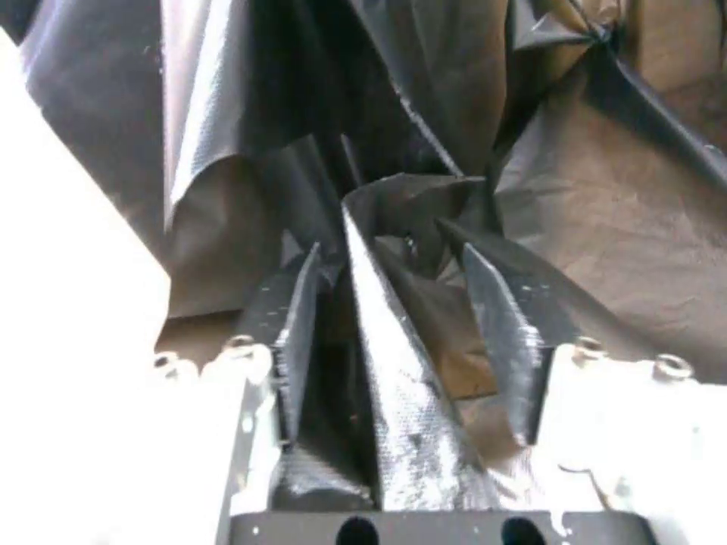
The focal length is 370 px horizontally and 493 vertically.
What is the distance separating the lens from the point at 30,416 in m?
0.233

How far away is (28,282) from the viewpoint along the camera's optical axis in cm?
20.5

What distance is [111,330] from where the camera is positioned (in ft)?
0.798

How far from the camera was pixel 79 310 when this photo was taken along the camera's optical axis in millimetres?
227

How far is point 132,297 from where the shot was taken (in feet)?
0.799

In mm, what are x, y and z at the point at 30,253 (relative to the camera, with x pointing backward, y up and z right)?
(-201, 9, -183)

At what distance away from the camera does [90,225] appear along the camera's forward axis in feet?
0.697

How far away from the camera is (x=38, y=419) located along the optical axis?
237 mm

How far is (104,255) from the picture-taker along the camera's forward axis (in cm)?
22.4

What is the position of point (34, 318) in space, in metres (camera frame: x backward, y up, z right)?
(-0.214, -0.019, -0.193)

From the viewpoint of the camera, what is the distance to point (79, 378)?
243 mm
